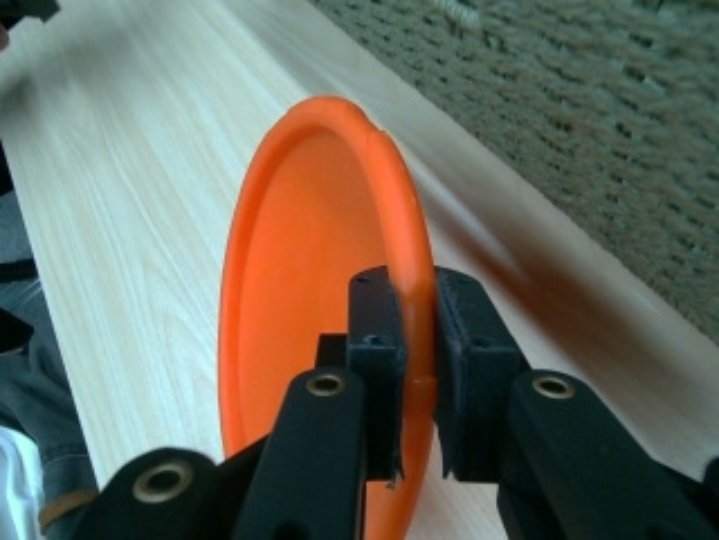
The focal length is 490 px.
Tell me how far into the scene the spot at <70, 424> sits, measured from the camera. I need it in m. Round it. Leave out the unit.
0.36
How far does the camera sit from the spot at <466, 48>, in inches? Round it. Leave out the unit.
7
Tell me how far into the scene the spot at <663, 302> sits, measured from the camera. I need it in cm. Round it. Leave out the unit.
18
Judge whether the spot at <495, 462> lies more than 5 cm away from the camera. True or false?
true
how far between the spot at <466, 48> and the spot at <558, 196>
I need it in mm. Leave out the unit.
68
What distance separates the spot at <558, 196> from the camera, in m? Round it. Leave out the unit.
0.20
